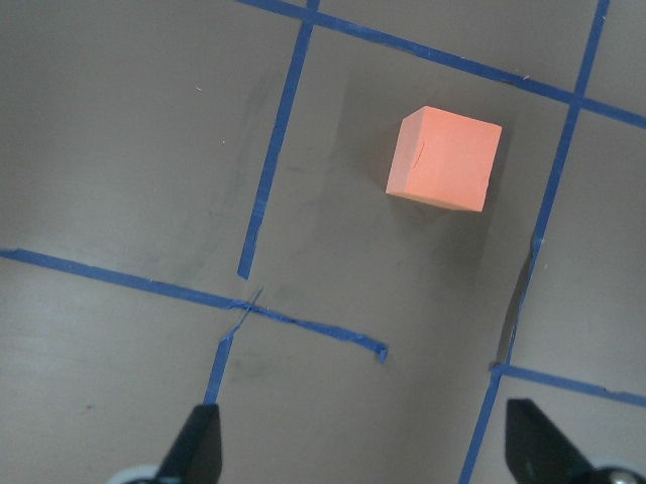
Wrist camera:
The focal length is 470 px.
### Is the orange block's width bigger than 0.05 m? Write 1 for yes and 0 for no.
1

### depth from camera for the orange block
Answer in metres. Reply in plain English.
Somewhere near 0.33 m.

